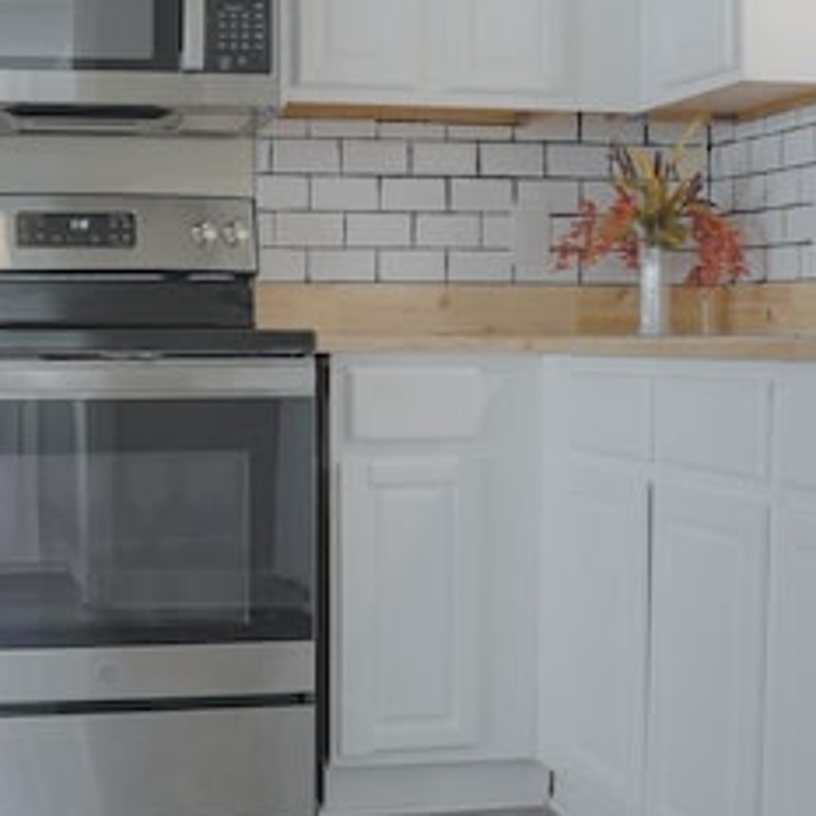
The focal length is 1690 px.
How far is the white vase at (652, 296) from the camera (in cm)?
344.5
